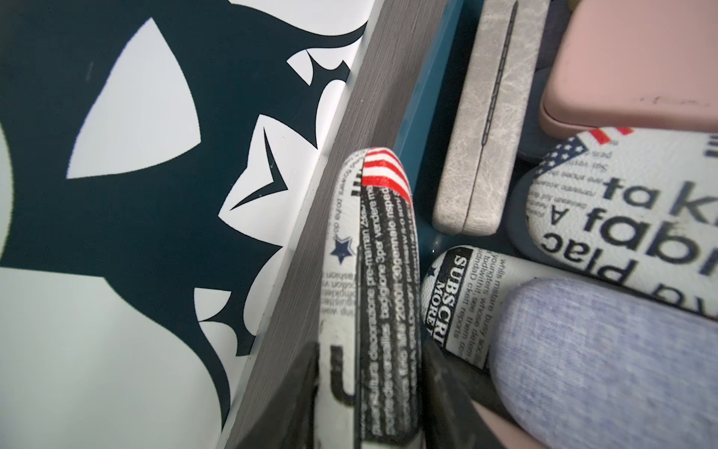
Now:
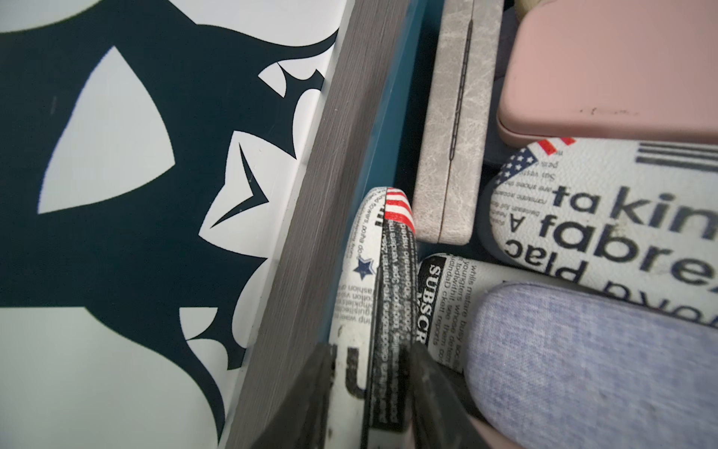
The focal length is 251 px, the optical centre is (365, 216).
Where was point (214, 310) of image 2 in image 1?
[228, 294]
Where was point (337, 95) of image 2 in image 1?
[363, 87]
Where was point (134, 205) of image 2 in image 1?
[159, 180]
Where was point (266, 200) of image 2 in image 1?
[285, 187]
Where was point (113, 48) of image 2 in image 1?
[150, 20]
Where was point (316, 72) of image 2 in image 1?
[343, 63]
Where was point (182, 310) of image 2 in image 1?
[196, 290]
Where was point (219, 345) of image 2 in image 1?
[230, 330]
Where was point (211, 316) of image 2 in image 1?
[224, 300]
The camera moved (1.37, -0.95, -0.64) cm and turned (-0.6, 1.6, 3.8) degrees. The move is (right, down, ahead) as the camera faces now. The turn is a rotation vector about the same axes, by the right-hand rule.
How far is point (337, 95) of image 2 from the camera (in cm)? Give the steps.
In image 1: (363, 87)
Lens distortion: small, but non-square pixels can throw off triangulation
Estimated depth ≈ 30.4 cm
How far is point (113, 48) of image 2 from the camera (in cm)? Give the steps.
In image 1: (150, 20)
Lens distortion: small, but non-square pixels can throw off triangulation
Estimated depth ≈ 17.8 cm
